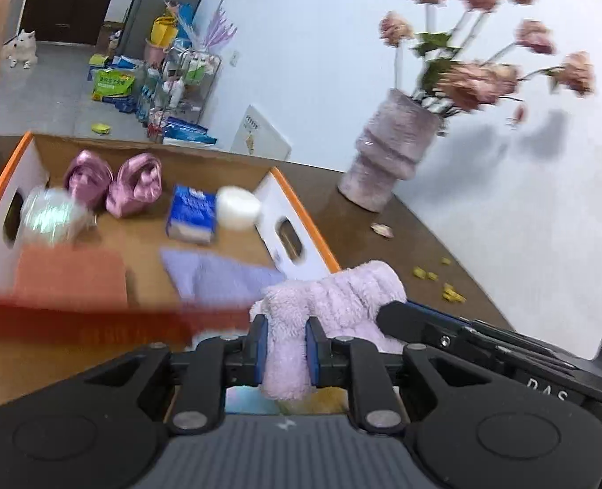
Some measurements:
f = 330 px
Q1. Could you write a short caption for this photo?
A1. A black robotic gripper holds a fluffy cloth in front of a box of assorted items on a table.

Q2. Distance from camera to the fluffy lilac towel at pixel <334, 297> minus distance to the spot at <199, 456>: what is it? Roughly is fine.
A2. about 119 millimetres

Q3. What's the spatial distance between the spot at <62, 235> and the fluffy lilac towel at pixel <334, 297>? Roughly is fine.
A3. about 237 millimetres

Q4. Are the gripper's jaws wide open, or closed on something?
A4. Closed on something soft

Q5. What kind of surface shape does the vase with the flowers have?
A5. Chunky, stacked and ridged

Q6. By how much does the camera's distance to the spot at <62, 235> exceed its distance to the spot at <43, 437>? Roughly is fine.
A6. about 194 millimetres

Q7. I'd like the distance from the camera to the spot at <265, 245>. Roughly is fine.
A7. about 422 millimetres

